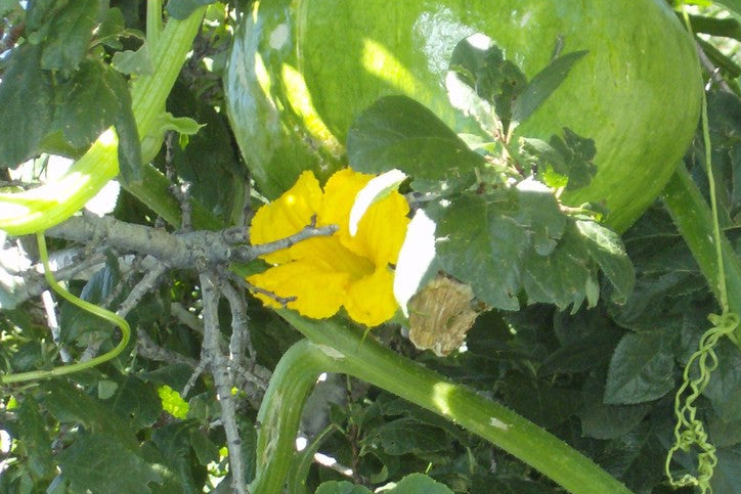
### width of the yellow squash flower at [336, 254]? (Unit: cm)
about 9.4 centimetres

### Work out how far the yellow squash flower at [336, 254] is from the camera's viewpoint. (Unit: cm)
about 115.5 centimetres

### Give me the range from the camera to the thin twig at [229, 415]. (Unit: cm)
about 114.3 centimetres

